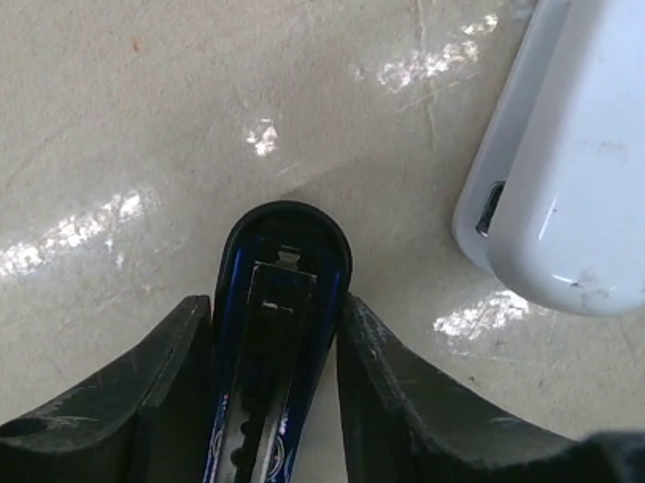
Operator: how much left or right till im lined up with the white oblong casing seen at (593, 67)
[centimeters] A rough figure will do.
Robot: Just about 5 cm right.
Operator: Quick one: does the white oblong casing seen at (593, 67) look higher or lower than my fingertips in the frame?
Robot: The white oblong casing seen at (593, 67) is higher in the frame.
